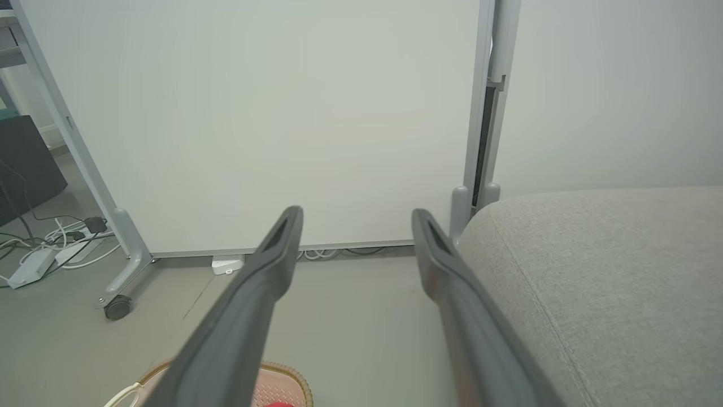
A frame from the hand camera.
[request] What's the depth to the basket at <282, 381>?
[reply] Roughly 427 millimetres
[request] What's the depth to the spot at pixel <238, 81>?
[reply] Roughly 598 millimetres
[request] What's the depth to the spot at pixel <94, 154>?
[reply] Roughly 688 millimetres
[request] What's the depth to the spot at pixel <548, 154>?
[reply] Roughly 669 millimetres
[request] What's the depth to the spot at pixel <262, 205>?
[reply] Roughly 752 millimetres
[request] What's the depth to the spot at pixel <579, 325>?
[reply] Roughly 238 millimetres
